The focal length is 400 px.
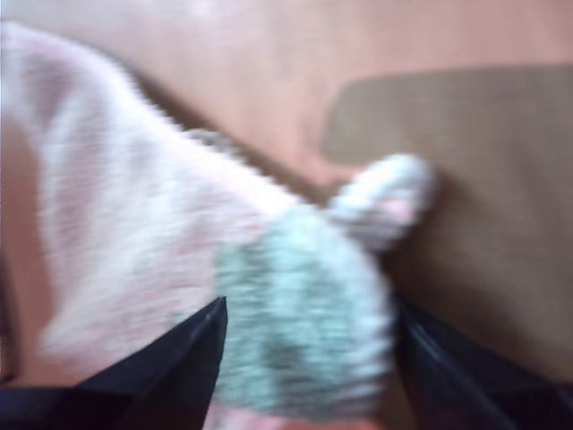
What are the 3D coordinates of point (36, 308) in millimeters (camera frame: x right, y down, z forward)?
(-188, 65, 298)

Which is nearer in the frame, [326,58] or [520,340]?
[520,340]

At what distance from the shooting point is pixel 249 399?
0.421 feet

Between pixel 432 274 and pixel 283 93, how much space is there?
8.5 cm

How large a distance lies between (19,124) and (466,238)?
0.996 feet

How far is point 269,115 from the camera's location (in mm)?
158

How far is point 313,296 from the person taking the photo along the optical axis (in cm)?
11.7

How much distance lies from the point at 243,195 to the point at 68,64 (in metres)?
0.132

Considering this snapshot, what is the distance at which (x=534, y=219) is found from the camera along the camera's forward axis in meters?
0.110

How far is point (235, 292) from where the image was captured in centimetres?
13.9

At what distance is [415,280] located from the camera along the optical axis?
130 mm

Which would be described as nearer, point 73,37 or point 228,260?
point 228,260

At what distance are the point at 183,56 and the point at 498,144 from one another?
137mm

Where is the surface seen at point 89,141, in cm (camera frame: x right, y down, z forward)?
(-10.3, -4.0, 20.7)

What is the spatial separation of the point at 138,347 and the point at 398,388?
0.098m

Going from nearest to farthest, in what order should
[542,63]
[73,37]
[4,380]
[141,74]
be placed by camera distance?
[542,63] → [141,74] → [73,37] → [4,380]

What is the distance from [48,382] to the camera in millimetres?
297

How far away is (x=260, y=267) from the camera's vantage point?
13.1 cm

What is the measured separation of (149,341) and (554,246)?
0.456 ft

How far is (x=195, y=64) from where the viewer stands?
0.587ft

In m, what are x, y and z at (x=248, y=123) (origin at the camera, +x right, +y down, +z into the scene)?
(-0.018, -0.039, 0.165)

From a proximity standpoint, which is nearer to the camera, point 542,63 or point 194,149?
point 542,63

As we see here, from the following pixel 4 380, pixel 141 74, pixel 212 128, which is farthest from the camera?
pixel 4 380
